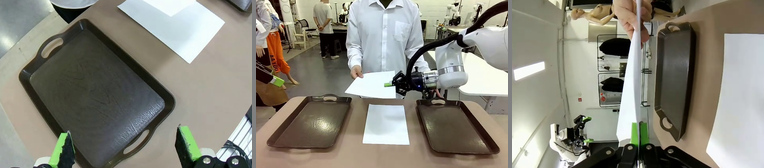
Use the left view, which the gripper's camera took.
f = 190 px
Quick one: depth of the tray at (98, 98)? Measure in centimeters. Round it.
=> 51 cm
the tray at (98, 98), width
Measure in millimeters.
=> 291 mm
